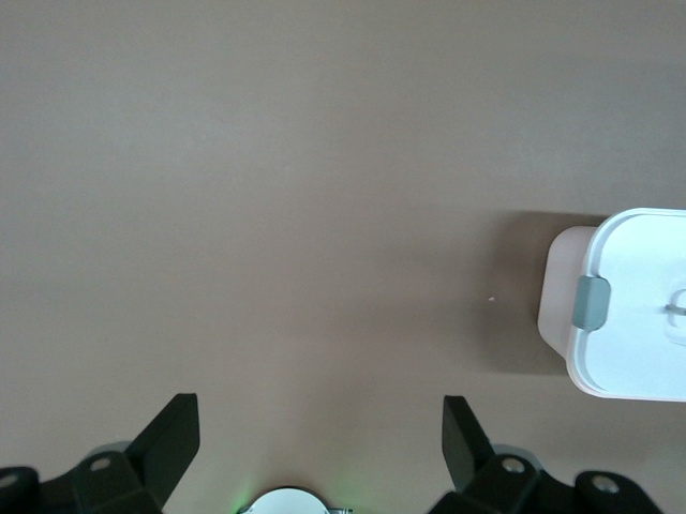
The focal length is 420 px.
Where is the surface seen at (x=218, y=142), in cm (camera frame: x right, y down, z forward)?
(-18.3, -17.0, 59.2)

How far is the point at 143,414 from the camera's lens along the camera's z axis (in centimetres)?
66.3

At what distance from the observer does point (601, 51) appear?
59.7 cm

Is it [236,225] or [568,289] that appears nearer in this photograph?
[568,289]

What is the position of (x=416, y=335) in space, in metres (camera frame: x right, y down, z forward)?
(0.112, 0.118, 0.663)

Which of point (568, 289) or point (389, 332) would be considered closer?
point (568, 289)

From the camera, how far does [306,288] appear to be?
2.095ft

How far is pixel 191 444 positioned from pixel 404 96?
55.7 centimetres

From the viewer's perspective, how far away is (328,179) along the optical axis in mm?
610

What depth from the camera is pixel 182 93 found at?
22.72 inches

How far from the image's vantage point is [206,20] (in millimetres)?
561

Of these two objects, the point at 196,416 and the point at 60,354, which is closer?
the point at 196,416

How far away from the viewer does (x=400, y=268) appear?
2.102ft

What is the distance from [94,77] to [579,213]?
0.734 m

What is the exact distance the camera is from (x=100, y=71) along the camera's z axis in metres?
0.566

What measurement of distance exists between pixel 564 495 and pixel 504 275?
0.587 m

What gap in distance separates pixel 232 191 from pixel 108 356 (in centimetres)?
32.4

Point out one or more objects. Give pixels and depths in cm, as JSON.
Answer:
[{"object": "table", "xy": [321, 423], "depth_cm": 68.2}]
